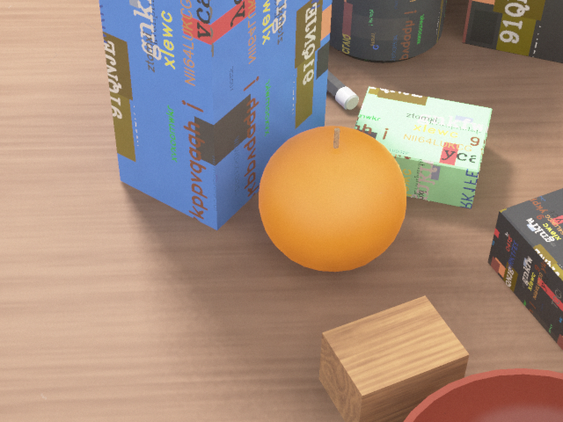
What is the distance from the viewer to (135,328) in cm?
48.3

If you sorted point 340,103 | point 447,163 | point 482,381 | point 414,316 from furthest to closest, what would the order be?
1. point 340,103
2. point 447,163
3. point 414,316
4. point 482,381

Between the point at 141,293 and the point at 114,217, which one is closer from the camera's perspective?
the point at 141,293

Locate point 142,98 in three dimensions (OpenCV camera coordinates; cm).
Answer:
(-6.5, -5.3, 50.1)

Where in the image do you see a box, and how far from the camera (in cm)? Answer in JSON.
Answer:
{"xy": [429, 141], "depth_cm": 54.0}

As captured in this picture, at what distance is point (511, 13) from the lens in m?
0.62

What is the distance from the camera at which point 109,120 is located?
1.935 ft

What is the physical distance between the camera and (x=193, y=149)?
0.50 m

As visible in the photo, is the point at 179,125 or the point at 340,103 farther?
the point at 340,103

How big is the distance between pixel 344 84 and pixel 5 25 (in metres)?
0.22

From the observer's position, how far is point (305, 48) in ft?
1.73

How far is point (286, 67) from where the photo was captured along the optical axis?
1.700ft

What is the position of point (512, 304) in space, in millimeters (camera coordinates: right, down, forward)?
(109, 44, 498)

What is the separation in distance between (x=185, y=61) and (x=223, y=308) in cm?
11.5

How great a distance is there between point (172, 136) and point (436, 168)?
133 mm

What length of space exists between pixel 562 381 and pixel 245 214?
0.19 m

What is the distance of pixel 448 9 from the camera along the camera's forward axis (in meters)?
0.68

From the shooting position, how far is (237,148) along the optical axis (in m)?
0.51
